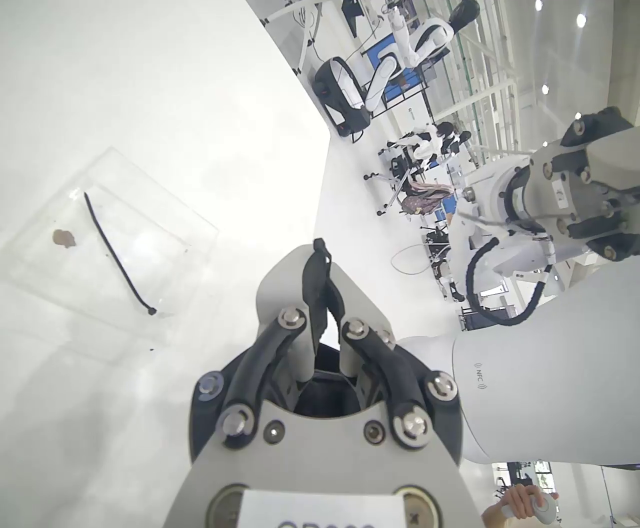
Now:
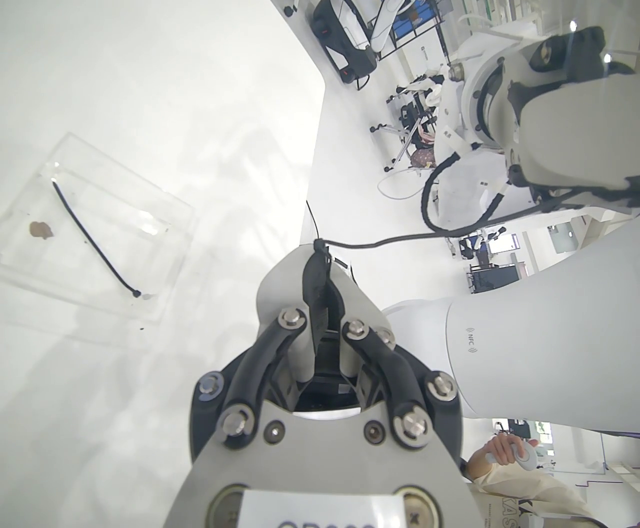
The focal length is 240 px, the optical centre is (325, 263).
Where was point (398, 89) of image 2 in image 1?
[388, 143]
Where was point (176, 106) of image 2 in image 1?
[203, 140]
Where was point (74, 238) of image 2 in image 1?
[96, 250]
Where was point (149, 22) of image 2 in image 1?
[184, 66]
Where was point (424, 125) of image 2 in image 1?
[413, 175]
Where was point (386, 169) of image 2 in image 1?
[378, 213]
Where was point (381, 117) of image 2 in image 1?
[373, 167]
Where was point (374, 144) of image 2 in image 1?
[368, 190]
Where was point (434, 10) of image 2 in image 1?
[420, 77]
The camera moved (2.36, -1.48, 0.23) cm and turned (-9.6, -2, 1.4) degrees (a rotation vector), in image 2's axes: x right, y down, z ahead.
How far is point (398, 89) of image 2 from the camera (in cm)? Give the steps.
Same point in image 1: (388, 143)
Lens distortion: too large to triangulate
Depth ≈ 355.4 cm
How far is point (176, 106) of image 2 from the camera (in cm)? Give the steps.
Same point in image 1: (203, 140)
Lens distortion: too large to triangulate
Depth ≈ 24.6 cm
